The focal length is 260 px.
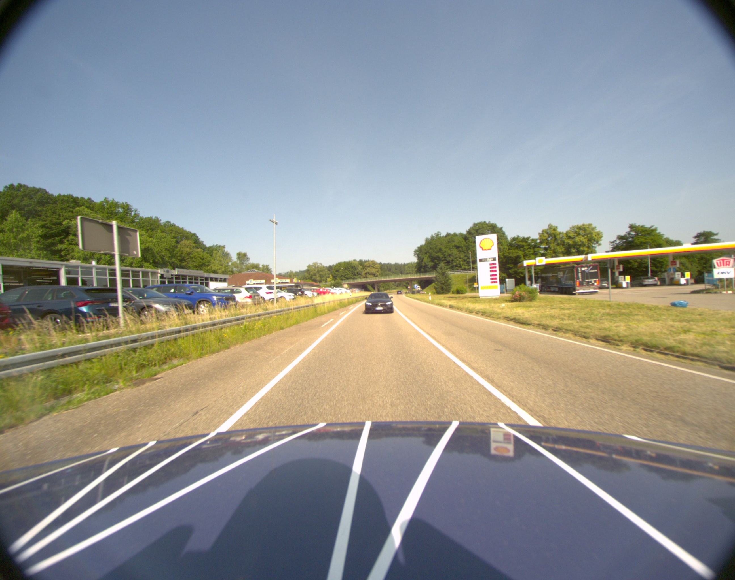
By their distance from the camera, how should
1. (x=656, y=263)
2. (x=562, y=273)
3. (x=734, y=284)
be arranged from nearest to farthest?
(x=734, y=284) → (x=562, y=273) → (x=656, y=263)

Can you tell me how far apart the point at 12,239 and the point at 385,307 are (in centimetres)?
8318

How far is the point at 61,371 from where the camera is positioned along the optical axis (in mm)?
4549

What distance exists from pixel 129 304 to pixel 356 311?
1425cm

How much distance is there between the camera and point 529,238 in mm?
63368

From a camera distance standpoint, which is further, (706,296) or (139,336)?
(706,296)

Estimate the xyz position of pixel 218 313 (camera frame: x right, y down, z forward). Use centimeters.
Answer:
(-645, 88, 1104)

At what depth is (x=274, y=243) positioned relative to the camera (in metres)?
16.9

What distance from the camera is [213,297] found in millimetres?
12827

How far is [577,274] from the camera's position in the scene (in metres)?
33.3

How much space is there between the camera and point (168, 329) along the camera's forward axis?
7.14 metres

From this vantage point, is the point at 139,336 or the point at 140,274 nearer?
the point at 139,336

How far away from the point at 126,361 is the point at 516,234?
254ft

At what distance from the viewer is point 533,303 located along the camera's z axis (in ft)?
50.8

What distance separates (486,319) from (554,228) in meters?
64.5

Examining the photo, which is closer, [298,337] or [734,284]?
[298,337]

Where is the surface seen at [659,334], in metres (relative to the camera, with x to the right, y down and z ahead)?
(7.32, 1.05, 6.50)

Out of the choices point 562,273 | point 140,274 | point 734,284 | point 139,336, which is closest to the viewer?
point 139,336

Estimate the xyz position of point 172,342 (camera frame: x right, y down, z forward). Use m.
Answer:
(-5.14, 1.31, 6.75)

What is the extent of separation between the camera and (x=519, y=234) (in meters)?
67.1

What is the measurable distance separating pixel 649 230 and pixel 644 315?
68361 millimetres

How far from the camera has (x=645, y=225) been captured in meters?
56.3

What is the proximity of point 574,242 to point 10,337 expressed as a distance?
7731 cm
